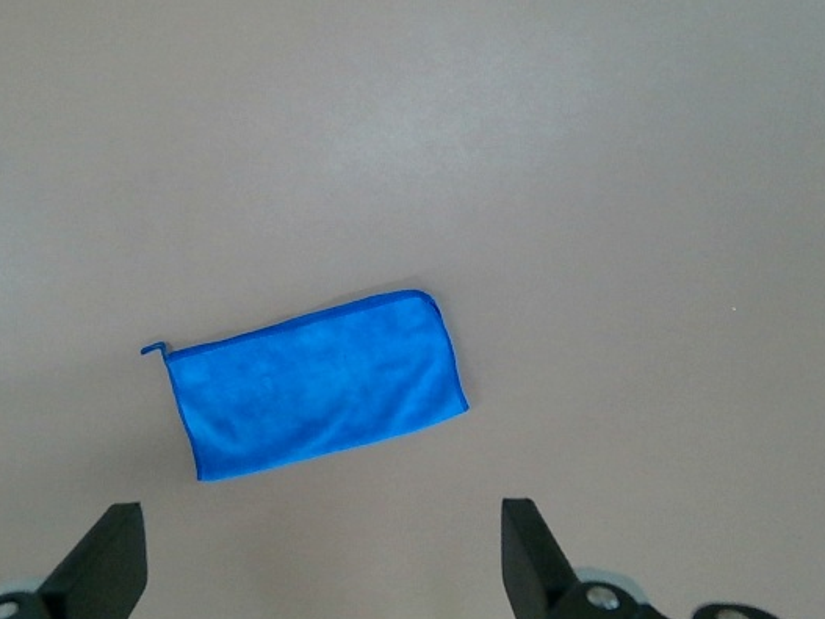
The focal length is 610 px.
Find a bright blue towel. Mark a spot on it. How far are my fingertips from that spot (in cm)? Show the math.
Where the fingertips would meet: pixel (324, 511), depth ≈ 16.4 cm
Bright blue towel: pixel (357, 373), depth ≈ 63.7 cm
Ahead = object depth - fingertip depth = 63.7 - 16.4 = 47.3 cm
Right of the fingertips ≈ 0.4 cm
Down from the fingertips ≈ 2.7 cm
Distance = sqrt(ahead^2 + right^2 + down^2) = sqrt(47.3^2 + 0.4^2 + 2.7^2) = 47.4 cm
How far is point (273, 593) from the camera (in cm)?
67.3
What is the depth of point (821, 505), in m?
0.66
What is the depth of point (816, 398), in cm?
63.9
